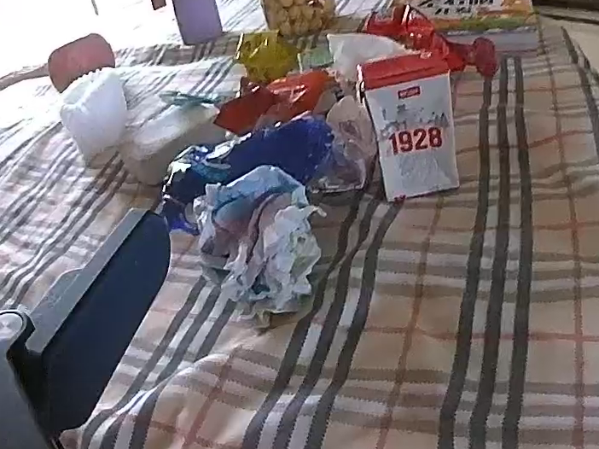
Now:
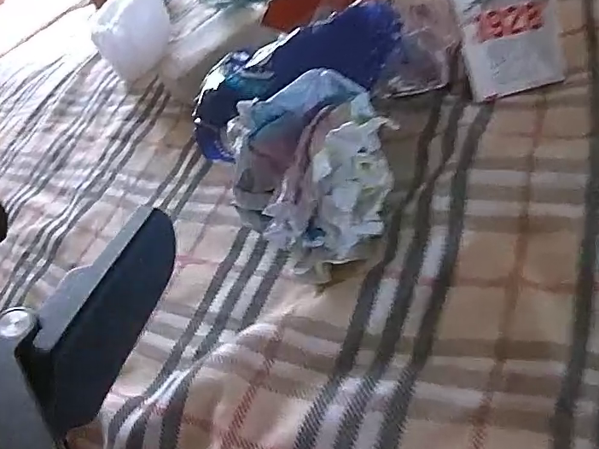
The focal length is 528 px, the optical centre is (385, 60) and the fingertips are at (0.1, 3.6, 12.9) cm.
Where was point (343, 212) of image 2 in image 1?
[283, 273]
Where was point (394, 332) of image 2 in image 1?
[319, 363]
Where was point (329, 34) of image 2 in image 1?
[277, 140]
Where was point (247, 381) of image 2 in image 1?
[205, 395]
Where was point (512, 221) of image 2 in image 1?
[410, 288]
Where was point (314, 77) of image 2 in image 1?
[264, 171]
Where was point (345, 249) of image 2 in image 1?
[281, 303]
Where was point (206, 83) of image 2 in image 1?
[172, 167]
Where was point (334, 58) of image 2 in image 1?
[279, 158]
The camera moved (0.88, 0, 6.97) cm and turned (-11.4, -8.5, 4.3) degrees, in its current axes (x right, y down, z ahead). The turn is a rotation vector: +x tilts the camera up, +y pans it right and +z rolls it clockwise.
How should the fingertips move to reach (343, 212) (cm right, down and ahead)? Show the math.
In image 1: (283, 273)
Lens distortion: too large to triangulate
Depth ≈ 19.2 cm
Right of the camera ≈ -1.6 cm
Down from the camera ≈ 5.7 cm
From the fingertips = (right, down, depth) - fingertips = (-1.6, 5.7, 19.2) - (0.1, 3.6, 12.9) = (-1.7, 2.1, 6.3) cm
If I closed now, would that point be between the fingertips? no
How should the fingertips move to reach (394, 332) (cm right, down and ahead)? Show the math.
In image 1: (319, 363)
Lens distortion: too large to triangulate
Depth ≈ 16.5 cm
Right of the camera ≈ 0.3 cm
Down from the camera ≈ 9.4 cm
From the fingertips = (right, down, depth) - fingertips = (0.3, 9.4, 16.5) - (0.1, 3.6, 12.9) = (0.2, 5.8, 3.6) cm
If I closed now, would that point be between the fingertips? no
